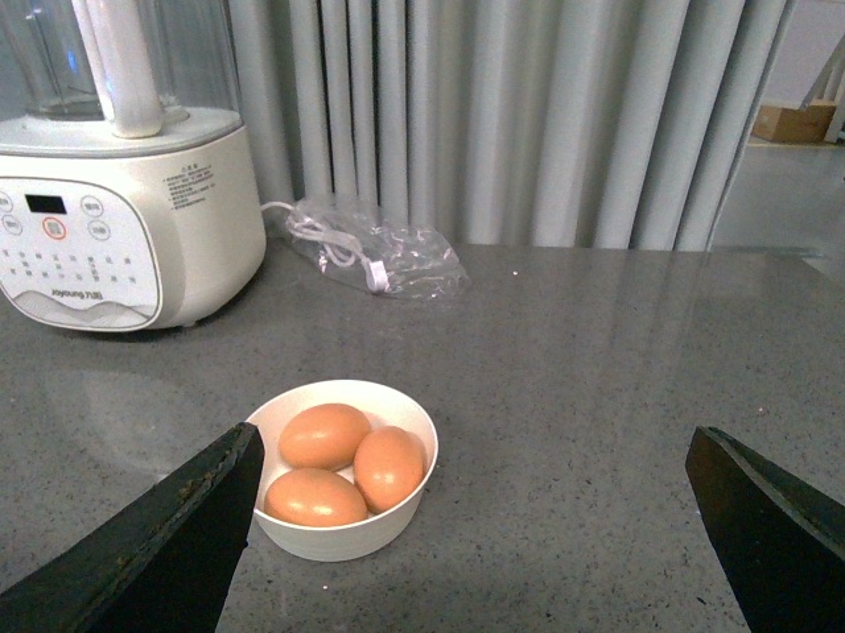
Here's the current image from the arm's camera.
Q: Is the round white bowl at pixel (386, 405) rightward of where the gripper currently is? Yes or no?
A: no
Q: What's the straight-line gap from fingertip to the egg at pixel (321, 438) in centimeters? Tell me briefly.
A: 24 cm in a straight line.
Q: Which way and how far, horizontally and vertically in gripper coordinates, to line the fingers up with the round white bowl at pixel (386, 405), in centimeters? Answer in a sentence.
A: The gripper should go 3 cm to the left and 15 cm down.
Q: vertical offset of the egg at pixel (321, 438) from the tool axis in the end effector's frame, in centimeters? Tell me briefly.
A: You'd move 15 cm down.
